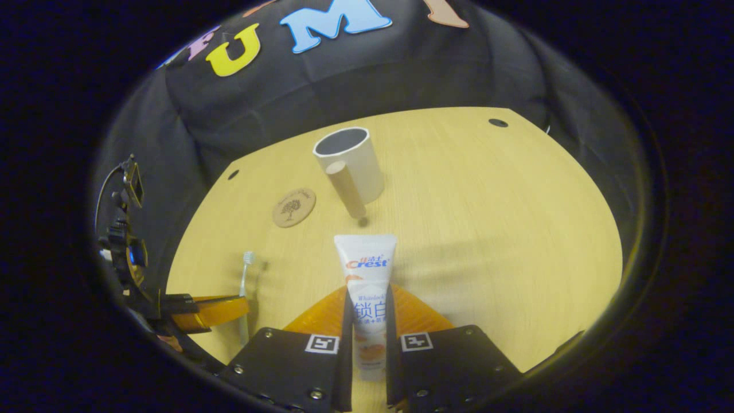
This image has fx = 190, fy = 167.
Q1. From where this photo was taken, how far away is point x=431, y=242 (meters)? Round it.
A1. Approx. 0.20 m.

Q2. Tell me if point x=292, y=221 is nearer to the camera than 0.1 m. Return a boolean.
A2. False

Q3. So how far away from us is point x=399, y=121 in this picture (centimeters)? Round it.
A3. Approx. 42 cm.

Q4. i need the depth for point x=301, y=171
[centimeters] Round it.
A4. Approx. 38 cm.

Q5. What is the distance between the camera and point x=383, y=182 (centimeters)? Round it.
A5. Approx. 26 cm.

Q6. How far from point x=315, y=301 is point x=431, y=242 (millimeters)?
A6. Approx. 155 mm.

